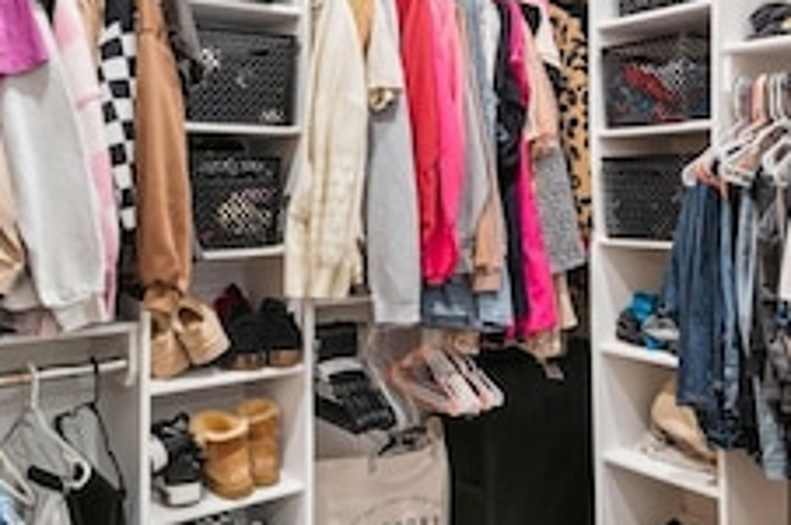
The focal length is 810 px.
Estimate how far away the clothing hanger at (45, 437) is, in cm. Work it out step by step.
Opposite edges: (28, 373), (87, 477)
Real span: about 26.7 cm
Span in the image = sqrt((87 - 28)^2 + (477 - 373)^2) = 120 px
Distance = focal length * real span / span in the image = 810 * 26.7 / 120 = 180.2 cm
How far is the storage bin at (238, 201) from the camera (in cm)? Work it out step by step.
Opposite edges: (238, 140), (238, 250)
Real span: about 25.3 cm
Span in the image = 250 - 140 = 110 px
Distance = focal length * real span / span in the image = 810 * 25.3 / 110 = 186.3 cm
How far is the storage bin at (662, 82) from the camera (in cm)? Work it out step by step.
Opposite edges: (600, 80), (711, 80)
Real span: about 28.9 cm
Span in the image = 711 - 600 = 111 px
Distance = focal length * real span / span in the image = 810 * 28.9 / 111 = 210.9 cm
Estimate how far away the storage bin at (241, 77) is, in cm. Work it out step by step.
Opposite edges: (186, 86), (297, 86)
Real span: about 25.5 cm
Span in the image = 297 - 186 = 111 px
Distance = focal length * real span / span in the image = 810 * 25.5 / 111 = 186.1 cm
